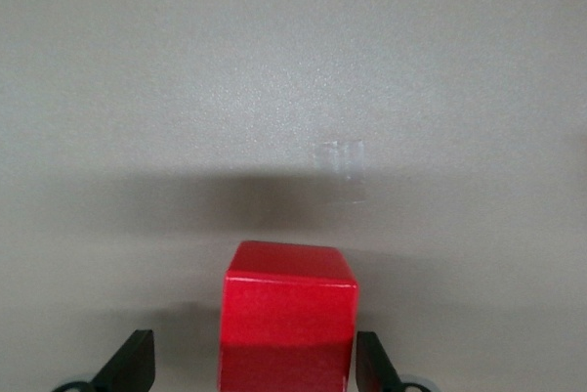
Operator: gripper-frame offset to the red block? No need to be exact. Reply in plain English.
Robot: From the current fingertip position, the red block is reached by moving 0.01 m to the right, 0.03 m up and 0.03 m back.
